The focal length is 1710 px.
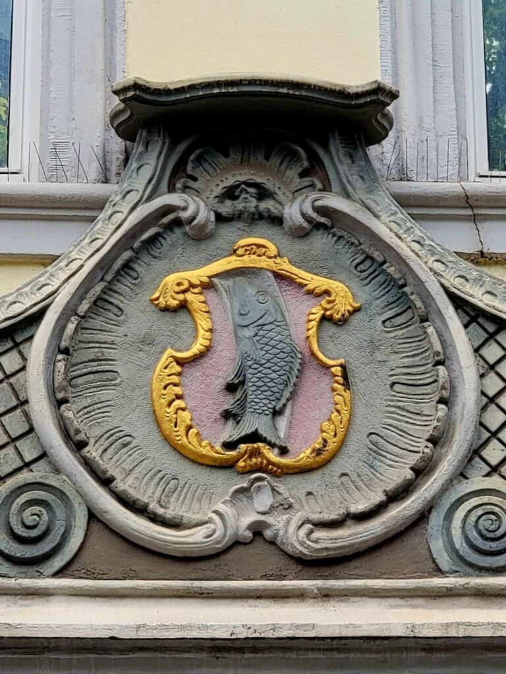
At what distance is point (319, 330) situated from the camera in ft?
17.4

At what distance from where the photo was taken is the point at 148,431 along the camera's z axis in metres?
5.16

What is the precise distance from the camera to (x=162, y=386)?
5.18 metres

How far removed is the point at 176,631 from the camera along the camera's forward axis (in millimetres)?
4805

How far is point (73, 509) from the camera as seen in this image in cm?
501

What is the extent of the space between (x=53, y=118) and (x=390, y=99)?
3.80ft

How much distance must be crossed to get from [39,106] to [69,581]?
172cm

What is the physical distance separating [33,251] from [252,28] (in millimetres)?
1081

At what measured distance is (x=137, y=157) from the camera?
17.9ft

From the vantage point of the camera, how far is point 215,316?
5.31 metres

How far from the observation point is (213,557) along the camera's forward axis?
5.01 meters

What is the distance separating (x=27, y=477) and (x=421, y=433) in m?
1.19

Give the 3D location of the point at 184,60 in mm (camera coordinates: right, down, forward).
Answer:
(-227, -920, 5684)

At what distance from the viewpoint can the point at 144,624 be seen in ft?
15.8

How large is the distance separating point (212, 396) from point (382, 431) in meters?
0.53

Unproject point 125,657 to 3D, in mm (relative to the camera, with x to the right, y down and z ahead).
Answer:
(-359, 903, 4812)

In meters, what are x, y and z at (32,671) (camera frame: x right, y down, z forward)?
(-0.62, 0.94, 4.81)

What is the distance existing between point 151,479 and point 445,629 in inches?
38.5
